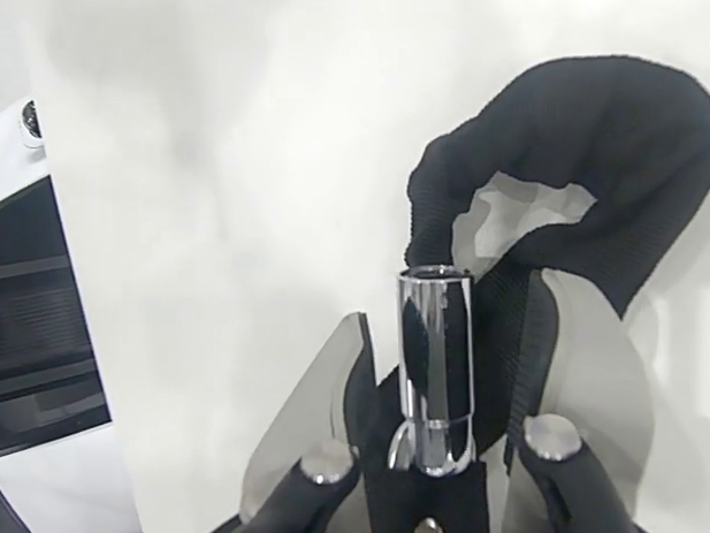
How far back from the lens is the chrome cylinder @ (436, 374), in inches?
4.2 in, roughly.
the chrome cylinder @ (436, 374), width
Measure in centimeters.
It's about 1.3 cm across.
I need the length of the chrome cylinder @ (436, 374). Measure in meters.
I'd put the chrome cylinder @ (436, 374) at 0.042 m.
